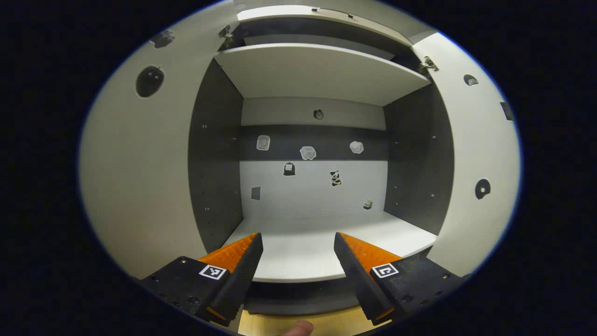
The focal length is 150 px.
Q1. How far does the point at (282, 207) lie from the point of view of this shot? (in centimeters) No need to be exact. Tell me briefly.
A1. Roughly 43 centimetres.

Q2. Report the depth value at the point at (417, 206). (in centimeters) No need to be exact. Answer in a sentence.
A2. It's roughly 29 centimetres from the lens.

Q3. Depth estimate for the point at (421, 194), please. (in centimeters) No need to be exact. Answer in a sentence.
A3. It's about 28 centimetres away.

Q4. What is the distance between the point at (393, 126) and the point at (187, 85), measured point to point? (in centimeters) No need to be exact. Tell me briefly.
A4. About 53 centimetres, straight-line.

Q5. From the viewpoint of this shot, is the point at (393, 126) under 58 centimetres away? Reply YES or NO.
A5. YES

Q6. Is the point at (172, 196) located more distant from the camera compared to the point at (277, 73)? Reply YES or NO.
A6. NO

